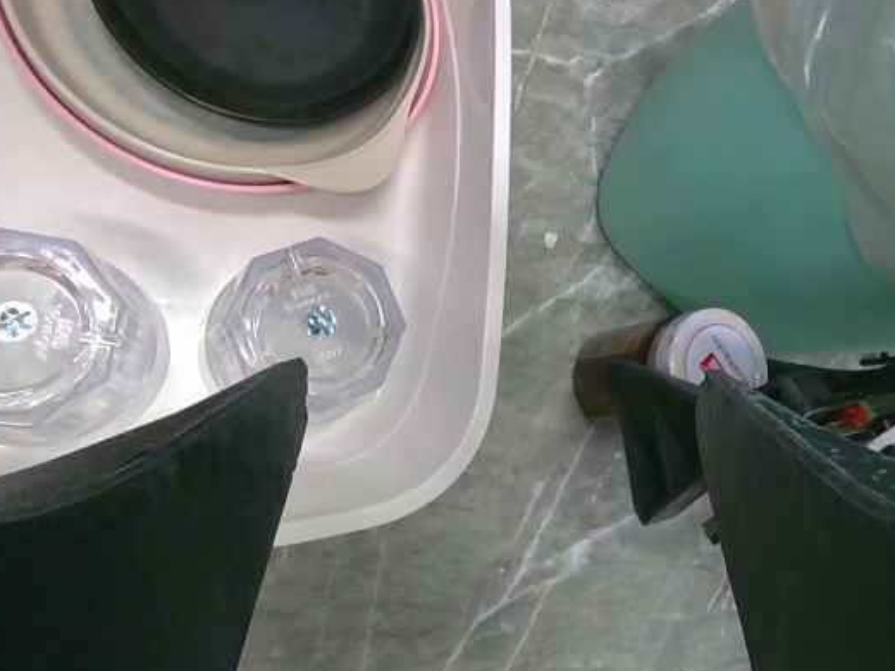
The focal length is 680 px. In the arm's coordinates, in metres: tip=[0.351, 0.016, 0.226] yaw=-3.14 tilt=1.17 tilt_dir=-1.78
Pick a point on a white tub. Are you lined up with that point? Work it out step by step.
White tub: pixel (381, 463)
Going straight down, the gripper lands at: (333, 423)
Offset right in the image ≈ 0.018 m
Offset up in the image ≈ -0.018 m
Image right, in the arm's axes = (cos(yaw), sin(yaw)) = (cos(-3.14), sin(-3.14)) = (-1.000, -0.002)
Image up, in the arm's axes = (-sin(yaw), cos(yaw)) = (0.002, -1.000)
Move = offset right * image right + offset up * image up = 0.018 * (-1.000, -0.002) + (-0.018) * (0.002, -1.000) = (-0.018, 0.018) m
New position = tip + move = (0.351, 0.016) + (-0.018, 0.018) = (0.333, 0.034) m
Length of the move = sqrt((-0.018)^2 + 0.018^2) = 0.025 m
Lined up (within 0.02 m)? 0.025 >= 0.02, so no
